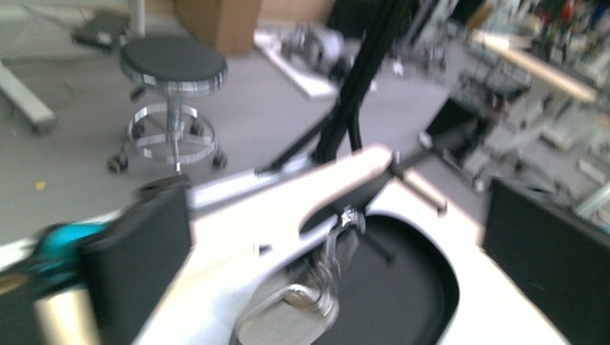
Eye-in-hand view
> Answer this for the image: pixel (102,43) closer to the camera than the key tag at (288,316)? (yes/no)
No
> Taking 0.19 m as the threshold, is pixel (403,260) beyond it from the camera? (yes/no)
Yes
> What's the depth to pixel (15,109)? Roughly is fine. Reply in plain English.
Pixel (15,109) is at a depth of 1.17 m.
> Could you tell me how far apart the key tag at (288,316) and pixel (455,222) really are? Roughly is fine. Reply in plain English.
The distance from the key tag at (288,316) to pixel (455,222) is 0.34 m.
